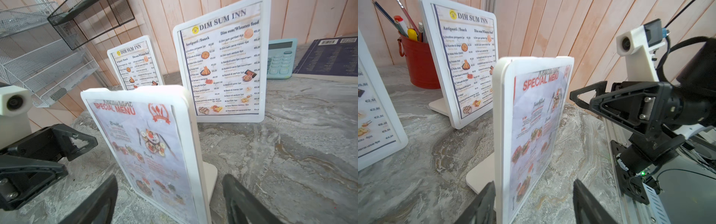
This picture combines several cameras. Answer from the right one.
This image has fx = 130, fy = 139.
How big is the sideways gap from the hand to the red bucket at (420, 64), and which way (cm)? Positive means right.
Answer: -28.1
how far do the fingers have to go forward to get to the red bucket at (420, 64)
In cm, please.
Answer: 26.7
